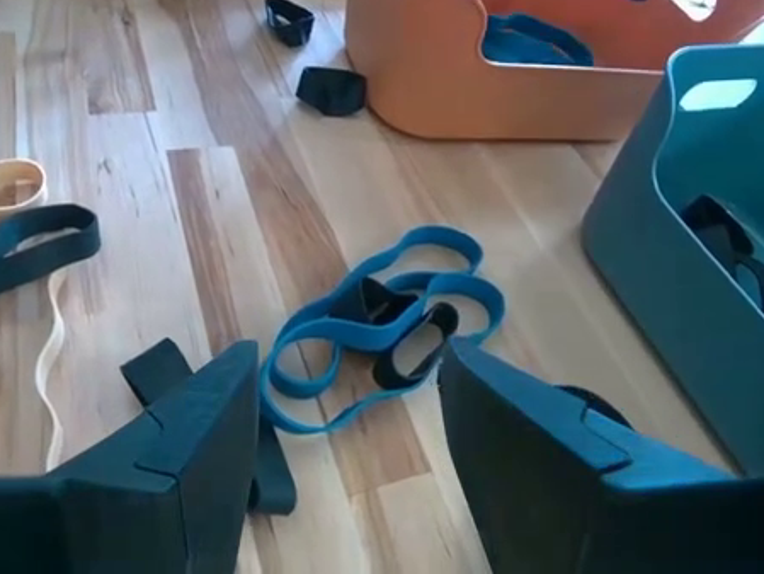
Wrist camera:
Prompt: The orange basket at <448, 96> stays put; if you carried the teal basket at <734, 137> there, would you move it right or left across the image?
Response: Left

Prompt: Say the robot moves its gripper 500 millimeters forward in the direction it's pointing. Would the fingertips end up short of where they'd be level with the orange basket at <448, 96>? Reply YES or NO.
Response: NO

